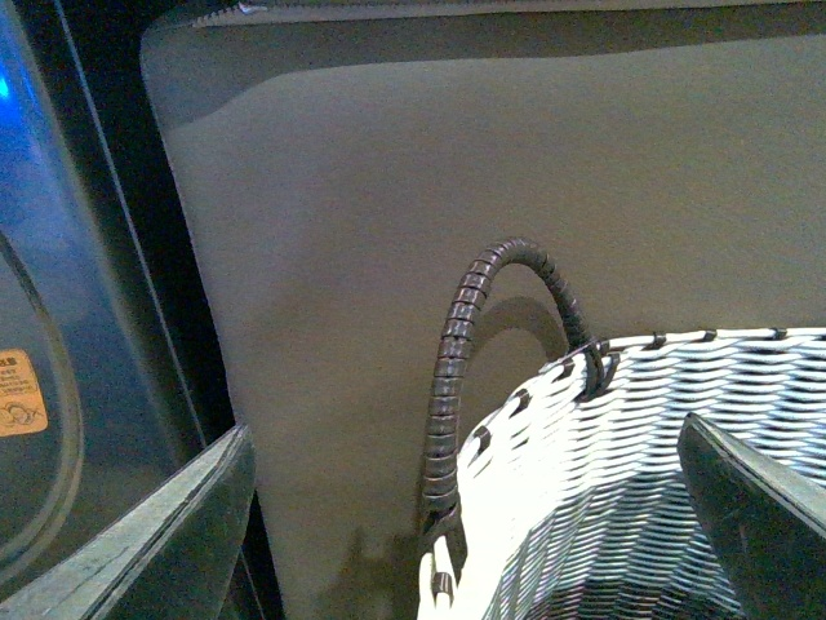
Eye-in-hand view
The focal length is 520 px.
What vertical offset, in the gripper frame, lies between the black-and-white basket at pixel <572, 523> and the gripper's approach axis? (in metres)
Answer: 0.235 down
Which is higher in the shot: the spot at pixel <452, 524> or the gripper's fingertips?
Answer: The gripper's fingertips.
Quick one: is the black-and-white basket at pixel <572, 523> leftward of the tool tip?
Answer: No.
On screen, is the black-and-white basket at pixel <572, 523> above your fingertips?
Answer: No.
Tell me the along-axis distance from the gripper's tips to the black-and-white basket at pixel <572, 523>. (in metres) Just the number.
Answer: 0.162
